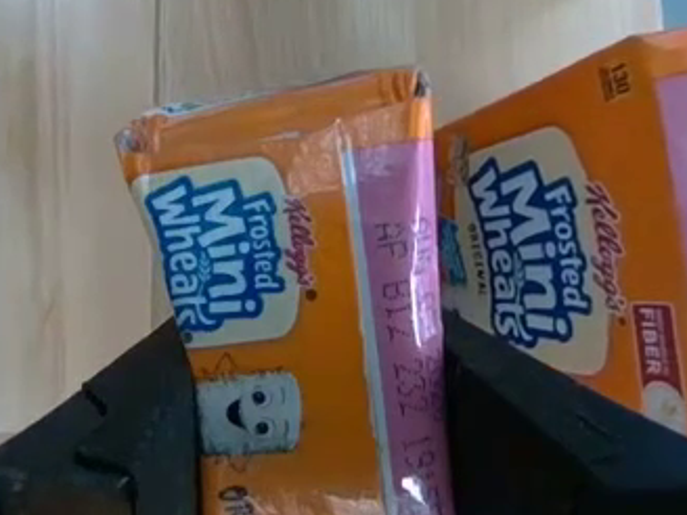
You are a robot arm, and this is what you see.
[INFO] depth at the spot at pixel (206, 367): 8.4 cm
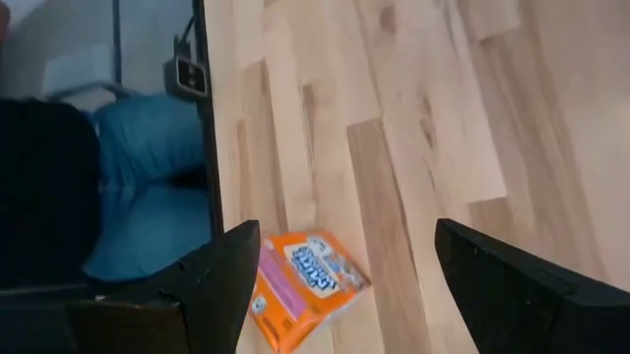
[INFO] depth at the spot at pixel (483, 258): 7.8 cm
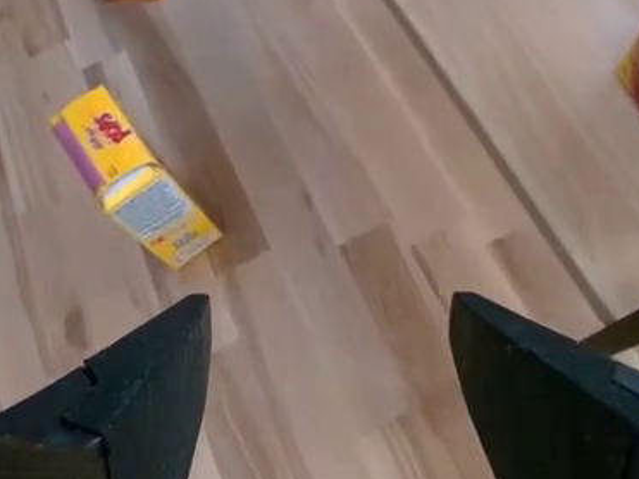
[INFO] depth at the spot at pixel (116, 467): 6.3 cm
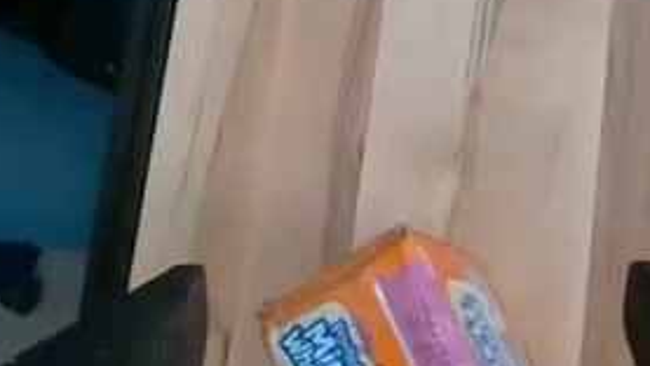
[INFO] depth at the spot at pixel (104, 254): 33.7 cm
